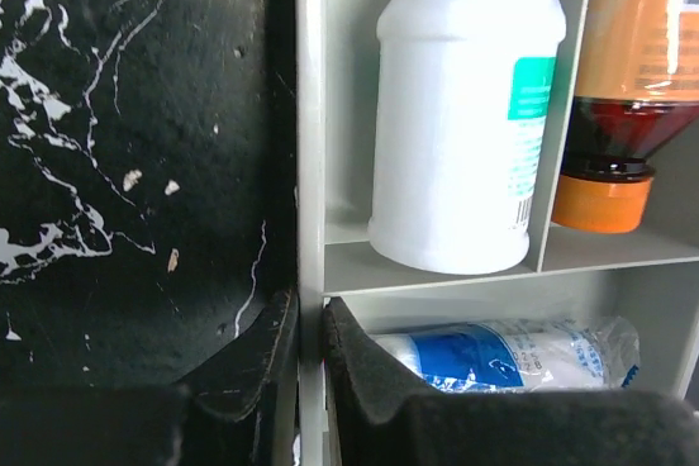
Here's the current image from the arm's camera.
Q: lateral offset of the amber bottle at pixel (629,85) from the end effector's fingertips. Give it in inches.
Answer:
Right: 3.2 inches
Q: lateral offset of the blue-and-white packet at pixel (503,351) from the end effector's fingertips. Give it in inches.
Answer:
Right: 2.6 inches
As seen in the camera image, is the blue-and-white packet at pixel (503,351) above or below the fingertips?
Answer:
Below
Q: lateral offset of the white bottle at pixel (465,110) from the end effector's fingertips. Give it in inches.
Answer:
Right: 1.4 inches
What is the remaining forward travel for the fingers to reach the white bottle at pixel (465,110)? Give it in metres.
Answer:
0.015 metres
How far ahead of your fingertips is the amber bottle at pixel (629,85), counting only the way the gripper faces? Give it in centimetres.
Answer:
3.0 centimetres
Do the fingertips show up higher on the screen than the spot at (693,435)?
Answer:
Yes
